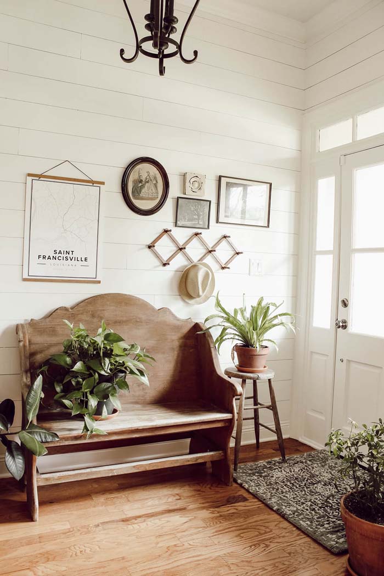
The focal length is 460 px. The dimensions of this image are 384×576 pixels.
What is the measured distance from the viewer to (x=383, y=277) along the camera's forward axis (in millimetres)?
2949

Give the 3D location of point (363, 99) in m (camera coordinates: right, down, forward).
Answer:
(1.15, -1.26, 3.10)

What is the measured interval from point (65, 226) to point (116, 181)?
17.2 inches

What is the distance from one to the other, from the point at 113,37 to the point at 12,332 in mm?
1943

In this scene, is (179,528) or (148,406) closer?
(179,528)

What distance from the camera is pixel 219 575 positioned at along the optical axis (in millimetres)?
1929

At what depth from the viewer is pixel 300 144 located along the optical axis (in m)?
3.63

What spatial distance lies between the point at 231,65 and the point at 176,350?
6.78 feet

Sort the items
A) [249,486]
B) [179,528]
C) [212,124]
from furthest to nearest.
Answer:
[212,124] → [249,486] → [179,528]

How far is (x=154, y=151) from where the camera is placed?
3.07 meters

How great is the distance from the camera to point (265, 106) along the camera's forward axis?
3.47 meters

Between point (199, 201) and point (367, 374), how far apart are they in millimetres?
1623

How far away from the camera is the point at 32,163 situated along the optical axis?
273 centimetres

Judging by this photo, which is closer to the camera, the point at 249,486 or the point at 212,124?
the point at 249,486

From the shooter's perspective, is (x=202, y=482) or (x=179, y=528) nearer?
(x=179, y=528)

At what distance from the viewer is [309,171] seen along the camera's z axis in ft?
11.7

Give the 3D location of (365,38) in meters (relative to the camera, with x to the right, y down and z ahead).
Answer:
(1.16, -1.67, 3.09)

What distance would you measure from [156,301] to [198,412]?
0.78 metres

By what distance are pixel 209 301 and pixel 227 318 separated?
23 centimetres

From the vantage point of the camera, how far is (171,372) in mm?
3016

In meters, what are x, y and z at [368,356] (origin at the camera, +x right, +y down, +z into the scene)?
(1.16, 0.45, 3.04)

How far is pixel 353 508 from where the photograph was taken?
6.55 ft

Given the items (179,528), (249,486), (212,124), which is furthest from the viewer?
(212,124)
